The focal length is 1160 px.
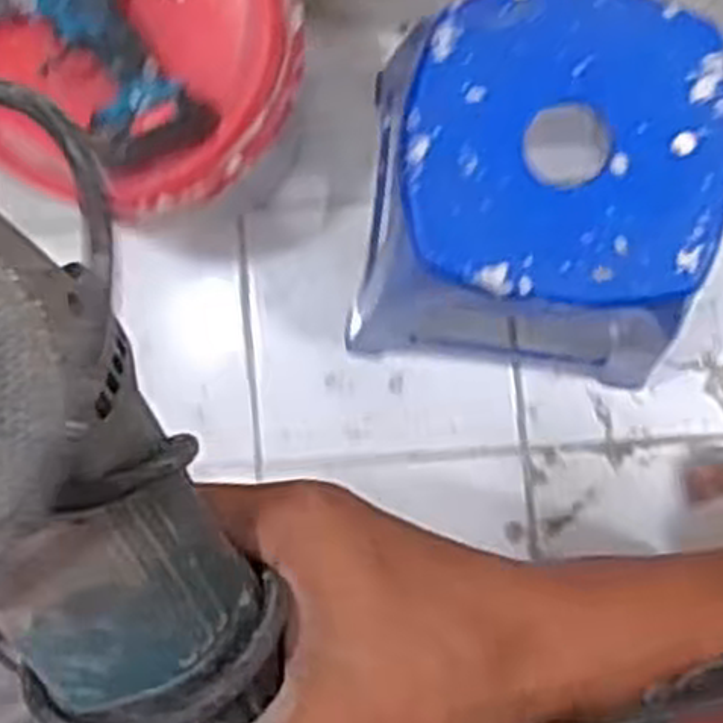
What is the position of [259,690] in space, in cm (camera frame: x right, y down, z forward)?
(-2.8, 9.0, 32.3)

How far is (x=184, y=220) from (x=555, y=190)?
56.5 centimetres

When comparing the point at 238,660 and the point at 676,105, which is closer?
the point at 238,660

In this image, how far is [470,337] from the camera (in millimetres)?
1326

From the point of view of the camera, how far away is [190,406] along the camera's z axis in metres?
1.341

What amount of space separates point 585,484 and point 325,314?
0.347 meters

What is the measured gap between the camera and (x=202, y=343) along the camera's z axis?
1346 mm

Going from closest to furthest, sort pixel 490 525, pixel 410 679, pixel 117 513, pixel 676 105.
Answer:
1. pixel 117 513
2. pixel 410 679
3. pixel 676 105
4. pixel 490 525

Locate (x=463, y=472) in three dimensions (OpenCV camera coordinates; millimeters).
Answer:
(111, 122, 1324)

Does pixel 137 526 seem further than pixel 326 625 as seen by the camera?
No

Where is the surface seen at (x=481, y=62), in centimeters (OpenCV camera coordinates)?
(9.1, -23.0, 89.0)

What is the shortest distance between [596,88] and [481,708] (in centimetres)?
65.7

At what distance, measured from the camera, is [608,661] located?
0.337 meters

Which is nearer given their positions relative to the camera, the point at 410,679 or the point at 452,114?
the point at 410,679

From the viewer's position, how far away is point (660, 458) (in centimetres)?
133.1

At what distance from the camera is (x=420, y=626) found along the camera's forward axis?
0.324 meters

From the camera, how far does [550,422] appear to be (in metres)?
1.332

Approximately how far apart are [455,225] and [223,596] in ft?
2.000

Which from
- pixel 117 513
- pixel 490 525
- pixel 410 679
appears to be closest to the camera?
pixel 117 513

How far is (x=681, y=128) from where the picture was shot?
0.886 metres

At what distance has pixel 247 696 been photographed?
0.322m

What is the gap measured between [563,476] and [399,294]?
272mm

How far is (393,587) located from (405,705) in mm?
32
